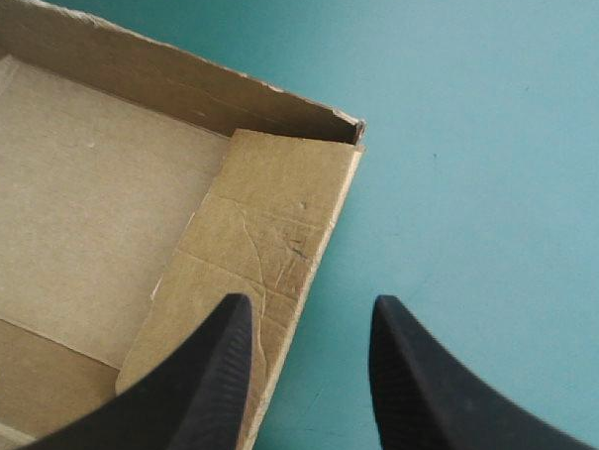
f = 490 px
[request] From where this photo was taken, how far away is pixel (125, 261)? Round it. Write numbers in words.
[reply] Fourteen inches.
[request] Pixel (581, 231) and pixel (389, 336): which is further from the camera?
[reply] Pixel (581, 231).
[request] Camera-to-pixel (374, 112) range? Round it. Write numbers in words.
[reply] Fifteen inches.
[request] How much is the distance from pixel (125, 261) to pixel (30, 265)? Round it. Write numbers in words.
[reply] Three inches.
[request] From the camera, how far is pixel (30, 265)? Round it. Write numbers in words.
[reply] Fourteen inches.
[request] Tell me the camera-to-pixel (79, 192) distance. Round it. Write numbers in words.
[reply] Fourteen inches.
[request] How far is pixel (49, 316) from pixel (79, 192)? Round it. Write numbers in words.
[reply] Four inches.
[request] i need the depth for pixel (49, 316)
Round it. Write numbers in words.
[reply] Fourteen inches.
